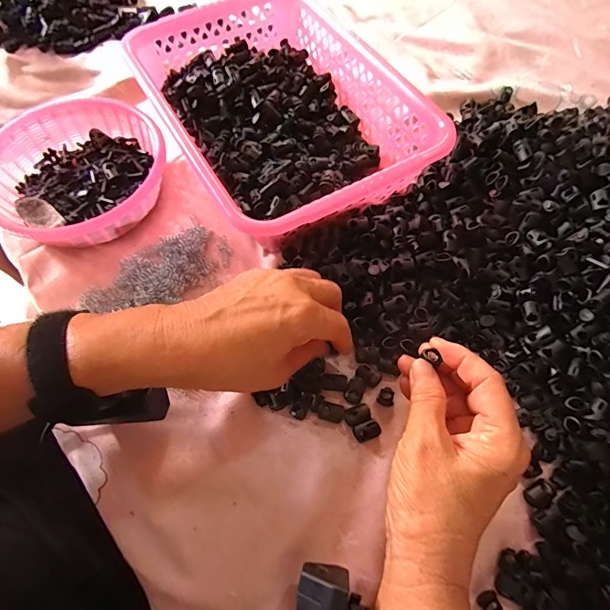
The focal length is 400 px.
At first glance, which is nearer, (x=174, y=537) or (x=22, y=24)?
(x=174, y=537)

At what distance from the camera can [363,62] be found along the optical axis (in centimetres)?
41.3

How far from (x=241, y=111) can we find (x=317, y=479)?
36.1cm

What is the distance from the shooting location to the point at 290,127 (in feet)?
1.366

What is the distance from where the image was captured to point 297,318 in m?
0.244

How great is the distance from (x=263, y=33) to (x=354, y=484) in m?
0.499

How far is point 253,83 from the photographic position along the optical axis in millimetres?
429

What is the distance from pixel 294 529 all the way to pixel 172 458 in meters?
0.103

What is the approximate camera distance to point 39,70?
0.512 metres

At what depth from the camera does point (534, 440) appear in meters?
0.304

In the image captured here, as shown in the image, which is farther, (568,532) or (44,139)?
(44,139)

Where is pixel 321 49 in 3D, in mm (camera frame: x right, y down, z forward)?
(19, -289, 458)

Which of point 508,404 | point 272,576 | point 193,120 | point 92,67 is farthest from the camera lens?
point 92,67

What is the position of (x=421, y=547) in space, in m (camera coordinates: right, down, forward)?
(0.060, 0.126, 0.208)

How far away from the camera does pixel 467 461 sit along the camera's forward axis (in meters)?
0.220

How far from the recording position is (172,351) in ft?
0.750

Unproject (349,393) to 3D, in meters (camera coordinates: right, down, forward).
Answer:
(0.035, 0.070, 0.318)

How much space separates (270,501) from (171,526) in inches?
2.80

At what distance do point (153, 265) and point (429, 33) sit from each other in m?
0.483

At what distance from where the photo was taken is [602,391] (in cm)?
29.6

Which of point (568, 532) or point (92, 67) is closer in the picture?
point (568, 532)

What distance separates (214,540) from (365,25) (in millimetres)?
619

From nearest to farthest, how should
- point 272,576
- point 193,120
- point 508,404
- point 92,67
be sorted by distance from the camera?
point 508,404 → point 272,576 → point 193,120 → point 92,67
